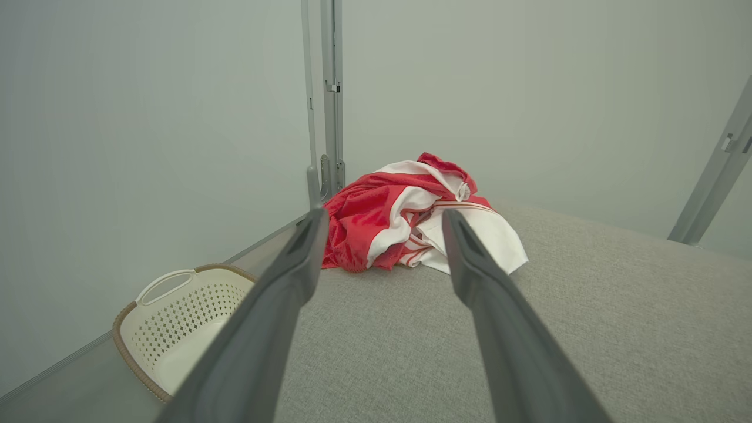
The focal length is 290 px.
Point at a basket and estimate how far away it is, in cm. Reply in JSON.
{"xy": [171, 317], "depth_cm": 61.0}
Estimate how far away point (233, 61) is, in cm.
62.6
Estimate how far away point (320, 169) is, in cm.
106.6
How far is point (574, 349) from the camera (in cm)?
24.7
